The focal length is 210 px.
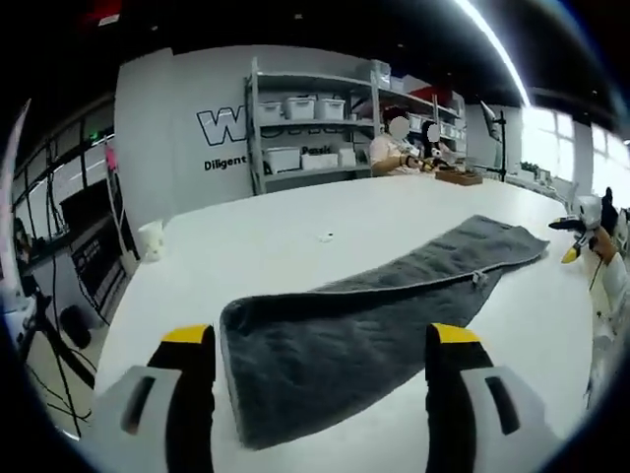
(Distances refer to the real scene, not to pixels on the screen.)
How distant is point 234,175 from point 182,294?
2370 mm

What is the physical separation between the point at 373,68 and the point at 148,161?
309.6cm

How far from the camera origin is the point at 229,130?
2.126 metres

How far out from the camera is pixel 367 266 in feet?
1.126

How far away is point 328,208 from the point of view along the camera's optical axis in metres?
0.676

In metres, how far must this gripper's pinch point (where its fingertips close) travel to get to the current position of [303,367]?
0.084

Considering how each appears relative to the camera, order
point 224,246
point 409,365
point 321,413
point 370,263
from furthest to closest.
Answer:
1. point 224,246
2. point 370,263
3. point 409,365
4. point 321,413

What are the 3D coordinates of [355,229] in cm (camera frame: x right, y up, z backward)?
(8.7, 1.9, -49.7)

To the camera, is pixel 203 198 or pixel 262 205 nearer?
pixel 262 205

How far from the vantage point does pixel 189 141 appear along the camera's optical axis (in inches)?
75.26

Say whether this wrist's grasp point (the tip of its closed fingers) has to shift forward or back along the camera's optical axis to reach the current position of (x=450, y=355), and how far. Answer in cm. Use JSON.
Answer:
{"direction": "back", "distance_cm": 5.7}

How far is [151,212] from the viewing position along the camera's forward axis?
1.831 m

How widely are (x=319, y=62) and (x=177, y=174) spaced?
2.482m

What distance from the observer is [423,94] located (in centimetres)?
340.5

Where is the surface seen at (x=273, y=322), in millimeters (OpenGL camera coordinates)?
(-53, -97, -218)

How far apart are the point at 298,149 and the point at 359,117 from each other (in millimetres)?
1288

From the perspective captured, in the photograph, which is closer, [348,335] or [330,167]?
[348,335]

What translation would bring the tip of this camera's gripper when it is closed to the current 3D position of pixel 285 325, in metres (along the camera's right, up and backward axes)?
(-0.035, -0.049, -0.092)

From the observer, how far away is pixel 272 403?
0.129 meters

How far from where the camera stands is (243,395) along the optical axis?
0.133 m

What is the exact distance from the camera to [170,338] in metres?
0.077

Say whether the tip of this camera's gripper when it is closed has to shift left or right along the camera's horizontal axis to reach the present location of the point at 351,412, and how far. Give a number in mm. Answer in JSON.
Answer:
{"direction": "right", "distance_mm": 29}

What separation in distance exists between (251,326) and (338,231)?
32.9cm

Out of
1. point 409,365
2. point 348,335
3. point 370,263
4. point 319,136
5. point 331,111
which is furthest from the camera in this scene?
point 319,136

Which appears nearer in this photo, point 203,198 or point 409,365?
point 409,365

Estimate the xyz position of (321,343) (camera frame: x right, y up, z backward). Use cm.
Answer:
(0.2, -11.2, -19.8)

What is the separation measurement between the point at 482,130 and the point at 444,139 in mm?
1656
